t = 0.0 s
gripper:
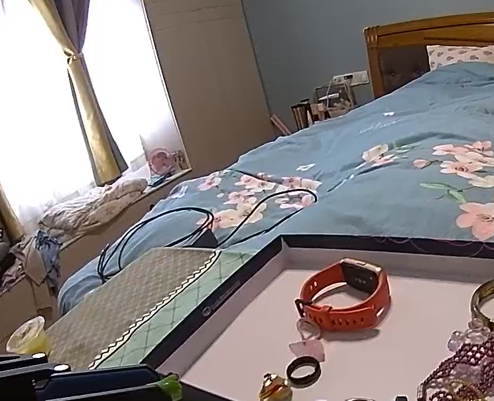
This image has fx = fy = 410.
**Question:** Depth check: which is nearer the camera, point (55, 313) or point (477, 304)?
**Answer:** point (477, 304)

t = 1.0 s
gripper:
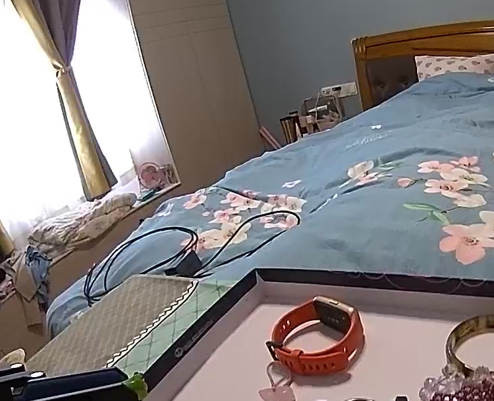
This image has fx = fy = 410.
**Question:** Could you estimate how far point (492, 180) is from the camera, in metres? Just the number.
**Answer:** 0.66

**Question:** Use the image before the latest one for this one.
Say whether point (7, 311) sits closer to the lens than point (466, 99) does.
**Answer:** nope

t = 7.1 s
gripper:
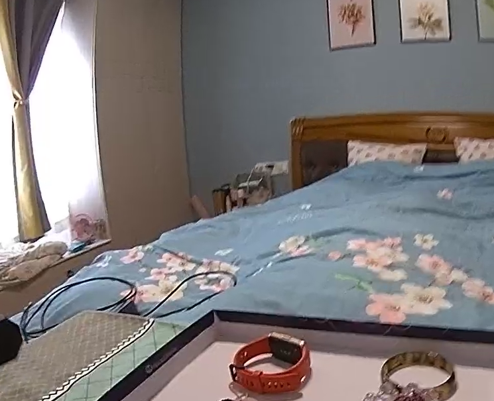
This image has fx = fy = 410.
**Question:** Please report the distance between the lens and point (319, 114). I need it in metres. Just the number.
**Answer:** 2.56

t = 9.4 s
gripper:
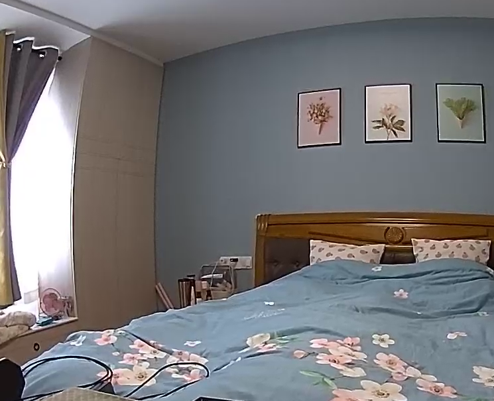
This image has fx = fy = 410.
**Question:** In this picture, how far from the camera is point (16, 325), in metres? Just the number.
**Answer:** 2.07

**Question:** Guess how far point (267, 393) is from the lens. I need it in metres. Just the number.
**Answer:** 0.63

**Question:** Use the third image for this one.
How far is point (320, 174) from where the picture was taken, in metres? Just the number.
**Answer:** 2.47

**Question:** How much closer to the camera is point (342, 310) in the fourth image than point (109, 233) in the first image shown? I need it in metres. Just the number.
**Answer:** 0.97

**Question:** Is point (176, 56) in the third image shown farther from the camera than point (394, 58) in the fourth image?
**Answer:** yep

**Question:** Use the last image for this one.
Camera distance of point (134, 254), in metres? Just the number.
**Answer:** 3.00

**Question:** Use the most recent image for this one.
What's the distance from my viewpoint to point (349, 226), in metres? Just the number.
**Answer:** 2.40

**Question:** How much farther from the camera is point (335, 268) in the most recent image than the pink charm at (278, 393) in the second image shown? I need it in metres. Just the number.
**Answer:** 1.88

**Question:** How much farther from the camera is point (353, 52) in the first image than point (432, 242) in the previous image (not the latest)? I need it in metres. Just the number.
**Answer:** 1.57

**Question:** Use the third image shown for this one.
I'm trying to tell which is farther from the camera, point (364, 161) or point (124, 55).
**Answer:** point (124, 55)

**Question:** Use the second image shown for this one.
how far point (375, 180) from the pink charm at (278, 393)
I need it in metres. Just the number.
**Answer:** 0.56

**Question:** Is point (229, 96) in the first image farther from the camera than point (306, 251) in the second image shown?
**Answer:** yep

